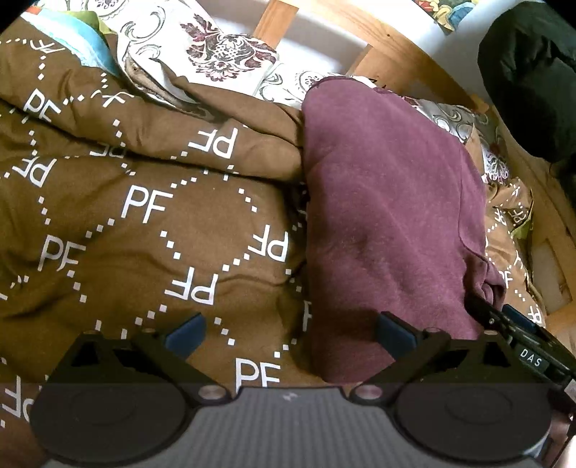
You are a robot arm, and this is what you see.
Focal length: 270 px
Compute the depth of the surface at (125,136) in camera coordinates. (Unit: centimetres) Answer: 16.8 cm
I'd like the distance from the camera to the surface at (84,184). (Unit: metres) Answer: 0.153 m
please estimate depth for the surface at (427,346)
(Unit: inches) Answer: 3.2 in
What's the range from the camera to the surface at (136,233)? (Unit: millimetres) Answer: 163 mm
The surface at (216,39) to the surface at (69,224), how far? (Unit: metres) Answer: 0.327 m
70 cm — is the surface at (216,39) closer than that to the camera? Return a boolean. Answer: True
